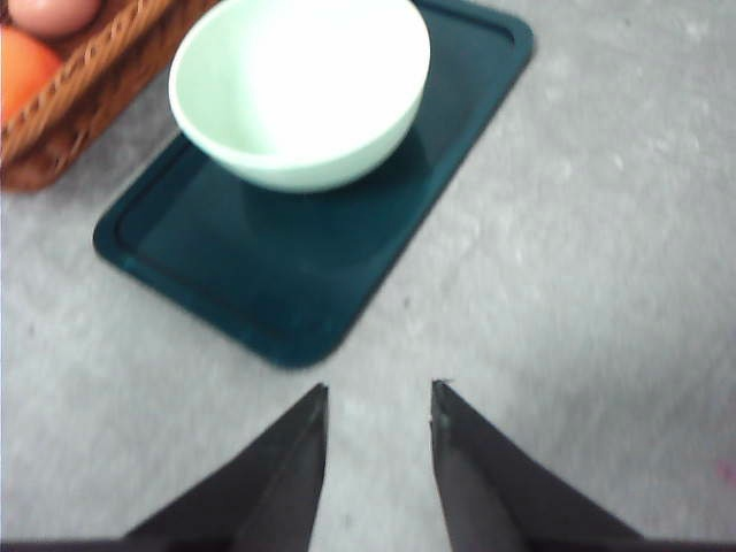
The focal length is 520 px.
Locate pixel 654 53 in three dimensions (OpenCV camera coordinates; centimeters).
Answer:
(17.0, -13.6, 32.0)

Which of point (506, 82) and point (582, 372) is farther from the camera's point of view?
point (506, 82)

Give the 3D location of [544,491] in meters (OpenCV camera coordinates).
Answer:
(0.025, 0.032, 0.077)

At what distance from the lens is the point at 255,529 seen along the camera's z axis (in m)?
0.07

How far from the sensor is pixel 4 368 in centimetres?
27.6

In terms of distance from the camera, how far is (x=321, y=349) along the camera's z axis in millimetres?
253

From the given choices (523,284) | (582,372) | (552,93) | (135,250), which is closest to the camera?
(582,372)

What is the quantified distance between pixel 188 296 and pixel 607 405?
0.21 m

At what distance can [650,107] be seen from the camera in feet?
1.00

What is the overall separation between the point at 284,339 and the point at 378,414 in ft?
0.20

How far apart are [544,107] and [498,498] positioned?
283 mm

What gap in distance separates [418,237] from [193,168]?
0.14 metres

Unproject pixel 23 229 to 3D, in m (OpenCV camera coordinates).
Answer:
(-0.213, -0.027, 0.314)

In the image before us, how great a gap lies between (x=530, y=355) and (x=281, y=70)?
21.8cm

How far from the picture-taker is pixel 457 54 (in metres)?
0.33

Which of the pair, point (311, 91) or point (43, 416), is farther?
point (311, 91)

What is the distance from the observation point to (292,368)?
254 millimetres

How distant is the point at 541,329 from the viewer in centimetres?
25.6

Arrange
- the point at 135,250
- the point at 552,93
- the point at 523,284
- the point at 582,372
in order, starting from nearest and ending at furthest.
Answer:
the point at 582,372
the point at 523,284
the point at 135,250
the point at 552,93

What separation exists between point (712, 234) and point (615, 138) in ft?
0.24

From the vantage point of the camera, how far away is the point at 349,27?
0.988 feet

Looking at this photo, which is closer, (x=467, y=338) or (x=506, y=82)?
(x=467, y=338)

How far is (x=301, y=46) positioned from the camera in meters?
0.31
